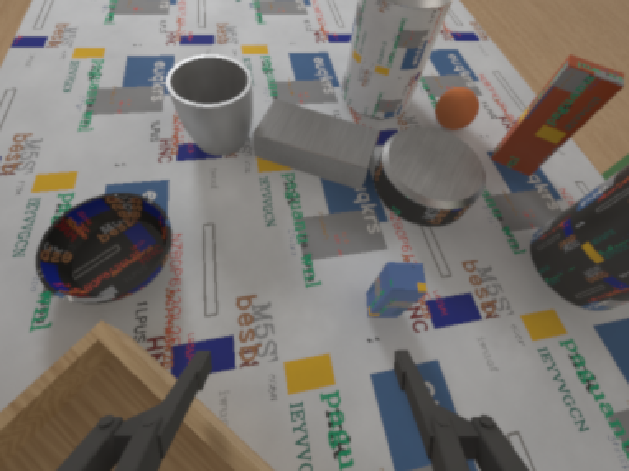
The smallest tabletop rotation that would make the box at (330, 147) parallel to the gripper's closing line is 18 degrees.
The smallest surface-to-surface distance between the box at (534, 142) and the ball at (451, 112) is 0.032 m.
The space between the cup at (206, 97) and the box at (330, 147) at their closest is 0.007 m.
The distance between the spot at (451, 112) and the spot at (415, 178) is 0.104 m.
